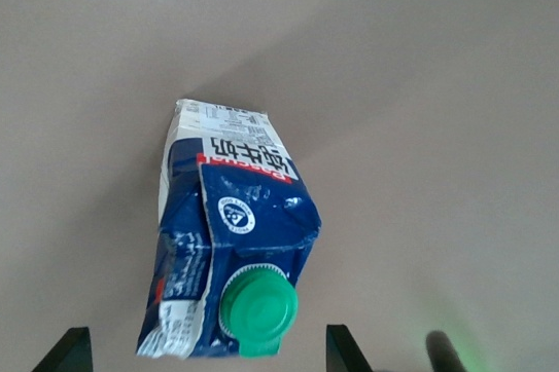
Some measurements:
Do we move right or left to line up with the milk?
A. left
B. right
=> B
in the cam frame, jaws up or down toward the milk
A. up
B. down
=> A
